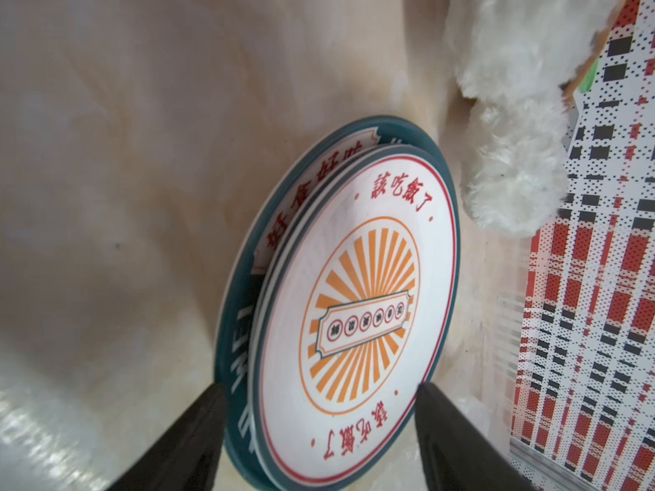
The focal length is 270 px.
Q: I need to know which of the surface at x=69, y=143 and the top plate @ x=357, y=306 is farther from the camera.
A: The top plate @ x=357, y=306
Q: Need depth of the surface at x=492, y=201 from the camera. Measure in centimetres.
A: 19.3 centimetres
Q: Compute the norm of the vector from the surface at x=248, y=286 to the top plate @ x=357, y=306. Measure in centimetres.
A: 7.8 centimetres
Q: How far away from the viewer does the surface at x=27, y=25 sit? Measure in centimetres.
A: 7.0 centimetres
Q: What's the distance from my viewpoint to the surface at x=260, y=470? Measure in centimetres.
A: 12.5 centimetres
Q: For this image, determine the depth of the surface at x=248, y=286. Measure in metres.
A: 0.103 metres
